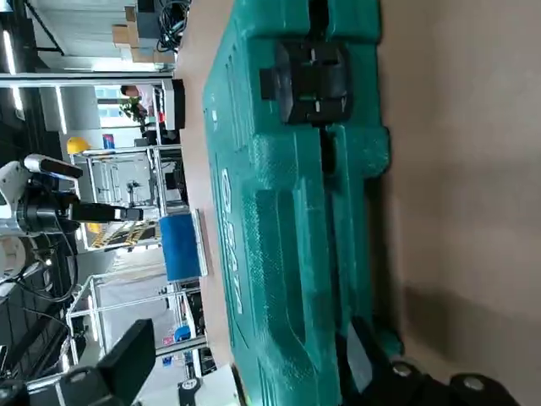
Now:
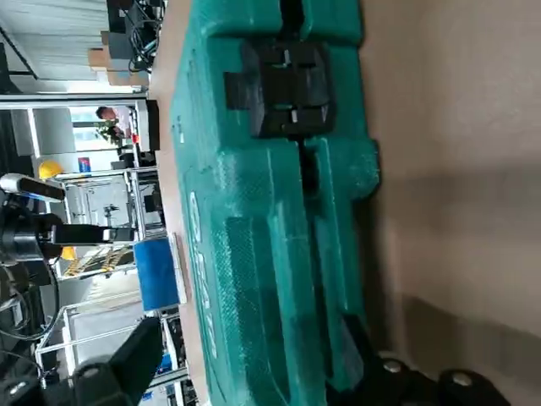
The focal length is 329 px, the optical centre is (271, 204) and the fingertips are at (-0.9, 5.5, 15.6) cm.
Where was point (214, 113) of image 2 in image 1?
[250, 103]
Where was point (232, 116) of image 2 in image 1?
[265, 105]
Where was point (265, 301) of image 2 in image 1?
[286, 262]
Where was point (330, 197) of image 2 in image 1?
[346, 175]
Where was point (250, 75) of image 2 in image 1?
[282, 71]
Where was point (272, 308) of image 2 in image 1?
[292, 267]
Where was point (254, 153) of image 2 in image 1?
[283, 137]
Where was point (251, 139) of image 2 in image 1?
[281, 125]
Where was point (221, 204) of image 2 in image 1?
[254, 178]
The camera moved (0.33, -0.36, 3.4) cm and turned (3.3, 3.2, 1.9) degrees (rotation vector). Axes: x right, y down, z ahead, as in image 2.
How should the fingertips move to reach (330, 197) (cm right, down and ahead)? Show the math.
Match in image 1: (346, 175)
Lens distortion: small
Corrected for the turn = (346, 175) rotated by (-3.3, -3.2, -1.9) degrees = (326, 192)
Shift in y = 192 - 197 = -5 px, too small to triangulate
Estimated depth ≈ 16.2 cm
Right of the camera = (x - centre x) × depth / focal length = (330 - 271) × 16.2 / 329 = 2.9 cm
Down from the camera = (y - centre y) × depth / focal length = (197 - 204) × 16.2 / 329 = -0.3 cm
Offset = (right, down, depth) - fingertips = (2.9, -0.3, 16.2) - (-0.9, 5.5, 15.6) = (3.8, -5.8, 0.6) cm
Between the fingers? no
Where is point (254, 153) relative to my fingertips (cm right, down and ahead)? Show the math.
Match in image 1: (283, 137)
Lens distortion: small
Corrected for the turn = (283, 137) rotated by (-3.3, -3.2, -1.9) degrees = (263, 156)
Shift in x = 263 - 254 = 9 px, too small to triangulate
Estimated depth ≈ 15.2 cm
Right of the camera = (x - centre x) × depth / focal length = (254 - 271) × 15.2 / 329 = -0.8 cm
Down from the camera = (y - centre y) × depth / focal length = (153 - 204) × 15.2 / 329 = -2.4 cm
Offset = (right, down, depth) - fingertips = (-0.8, -2.4, 15.2) - (-0.9, 5.5, 15.6) = (0.1, -7.9, -0.4) cm
Between the fingers? no
